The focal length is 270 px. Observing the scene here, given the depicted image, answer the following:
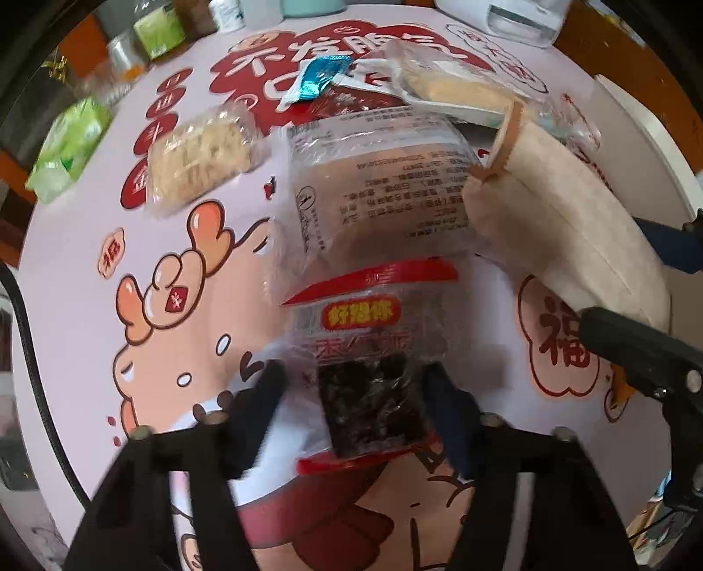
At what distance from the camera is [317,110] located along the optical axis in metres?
0.152

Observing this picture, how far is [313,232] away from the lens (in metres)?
0.109

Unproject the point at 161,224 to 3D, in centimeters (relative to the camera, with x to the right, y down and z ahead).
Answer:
(-12.7, -5.0, 14.6)

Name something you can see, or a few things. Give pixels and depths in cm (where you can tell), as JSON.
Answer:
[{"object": "dark filling", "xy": [369, 395], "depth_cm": 9.9}, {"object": "clear printed bag", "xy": [374, 176]}]

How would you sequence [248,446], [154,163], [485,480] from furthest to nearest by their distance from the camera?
[154,163] > [248,446] > [485,480]

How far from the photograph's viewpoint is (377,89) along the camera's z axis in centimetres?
15.3

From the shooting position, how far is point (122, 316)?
0.131 metres

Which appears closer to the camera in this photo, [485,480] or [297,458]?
[485,480]

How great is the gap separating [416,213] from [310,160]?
2.12 inches

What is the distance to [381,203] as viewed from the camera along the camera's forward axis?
0.337 ft

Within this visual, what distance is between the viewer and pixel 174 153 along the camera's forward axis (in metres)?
0.128

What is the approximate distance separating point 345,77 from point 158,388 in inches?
9.71

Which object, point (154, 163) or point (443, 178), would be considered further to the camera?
point (154, 163)

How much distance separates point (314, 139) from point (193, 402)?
0.486 ft

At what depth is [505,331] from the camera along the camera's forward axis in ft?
0.418

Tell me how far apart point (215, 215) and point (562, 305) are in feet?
0.731

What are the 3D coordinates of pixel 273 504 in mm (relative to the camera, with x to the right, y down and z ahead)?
(-39, 107, 106)

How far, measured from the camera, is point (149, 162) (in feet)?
0.421
